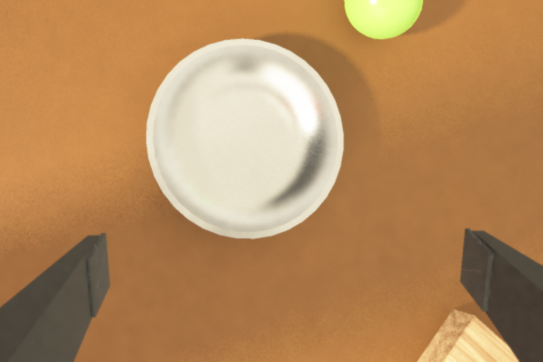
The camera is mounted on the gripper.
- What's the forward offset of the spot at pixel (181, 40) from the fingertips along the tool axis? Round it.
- 0.16 m
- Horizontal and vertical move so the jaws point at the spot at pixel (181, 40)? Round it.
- Left by 0.04 m and up by 0.04 m
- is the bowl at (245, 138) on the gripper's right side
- No
